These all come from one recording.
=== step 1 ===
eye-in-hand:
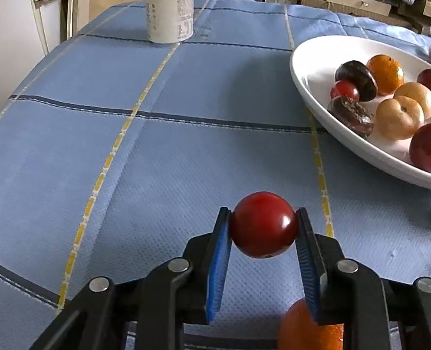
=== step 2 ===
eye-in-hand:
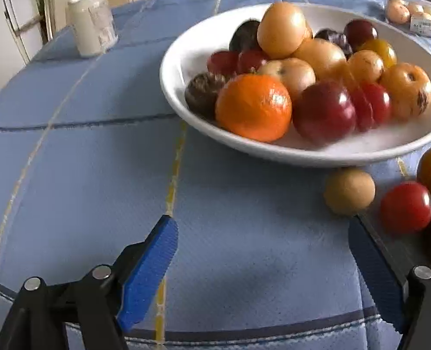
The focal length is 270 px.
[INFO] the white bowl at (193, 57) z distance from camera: 0.234 m
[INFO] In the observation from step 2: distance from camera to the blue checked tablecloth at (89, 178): 0.188 m
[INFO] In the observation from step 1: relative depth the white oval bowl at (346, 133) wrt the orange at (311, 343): 0.076 m
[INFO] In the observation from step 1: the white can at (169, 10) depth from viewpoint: 0.279 m
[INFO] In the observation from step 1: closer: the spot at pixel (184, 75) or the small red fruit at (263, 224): The small red fruit at (263, 224)
